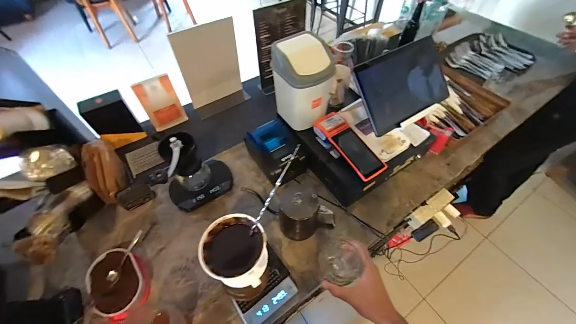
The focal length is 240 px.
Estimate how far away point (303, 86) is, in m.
0.609
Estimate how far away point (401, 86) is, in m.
0.533
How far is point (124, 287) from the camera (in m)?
0.532
